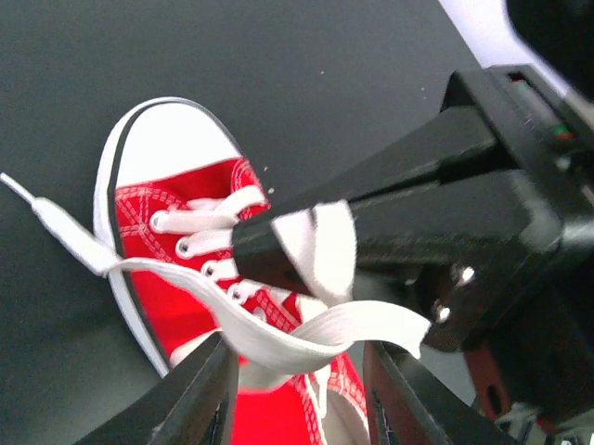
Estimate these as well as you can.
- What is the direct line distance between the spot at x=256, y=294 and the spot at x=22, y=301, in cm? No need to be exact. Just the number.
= 10
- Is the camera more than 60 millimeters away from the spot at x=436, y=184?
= yes
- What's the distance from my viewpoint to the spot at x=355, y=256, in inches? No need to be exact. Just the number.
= 4
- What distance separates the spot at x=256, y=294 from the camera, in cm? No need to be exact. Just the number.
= 17
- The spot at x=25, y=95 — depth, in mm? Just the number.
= 190
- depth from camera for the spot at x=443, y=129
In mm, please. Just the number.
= 102
